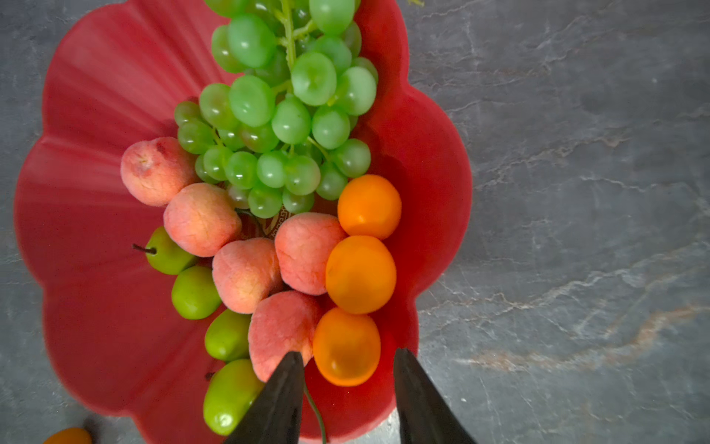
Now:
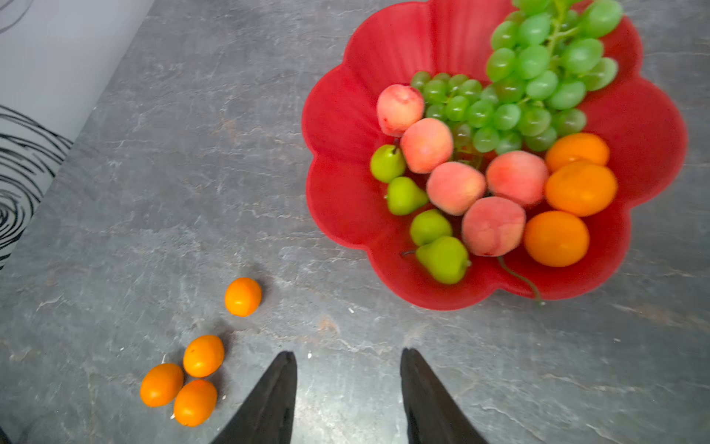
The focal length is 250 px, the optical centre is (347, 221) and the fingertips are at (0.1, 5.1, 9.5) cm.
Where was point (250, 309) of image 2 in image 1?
out of view
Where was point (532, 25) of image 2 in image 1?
[236, 37]
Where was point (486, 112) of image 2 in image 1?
[245, 170]
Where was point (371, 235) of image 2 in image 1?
[155, 373]
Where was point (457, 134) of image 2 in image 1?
[233, 198]
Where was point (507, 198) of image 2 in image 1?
[289, 291]
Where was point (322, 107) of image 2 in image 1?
[42, 206]
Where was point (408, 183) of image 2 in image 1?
[189, 282]
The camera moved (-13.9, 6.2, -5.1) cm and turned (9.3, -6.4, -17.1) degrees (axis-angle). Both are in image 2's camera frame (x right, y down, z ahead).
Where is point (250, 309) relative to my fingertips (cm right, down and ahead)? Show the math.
Match in image 1: out of view, so can't triangulate
Depth by eye ≈ 22.8 cm
Right of the camera ≈ -8.9 cm
Down from the camera ≈ 7.5 cm
From the fingertips = (right, down, depth) − fingertips = (-8.9, 7.5, 22.8) − (0.1, 5.1, 9.5) = (-9.0, 2.4, 13.3) cm
Would the fingertips close on that exact spot? no
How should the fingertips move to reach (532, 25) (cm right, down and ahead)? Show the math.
Match in image 1: (236, 37)
Lens distortion: small
Without the rotation = (236, 37) rotated by (-9.3, 6.4, 17.1) degrees = (322, 80)
Shift in x = 322 − 532 = -210 px
Pixels from centre = 322 − 347 = -25 px
Depth = (focal length × move right − pixels from centre × move ahead) / shift = (250 × (-13.9) − (-25) × (-5.1)) / (-210) = (-3475 − 127.5) / (-210) = -3602.5 / (-210) = 17.2 cm
Right of the camera ≈ 12.8 cm
Down from the camera ≈ -12.6 cm
From the fingertips = (right, down, depth) − fingertips = (12.8, -12.6, 17.2) − (0.1, 5.1, 9.5) = (12.7, -17.7, 7.7) cm
Would the fingertips close on that exact spot? no
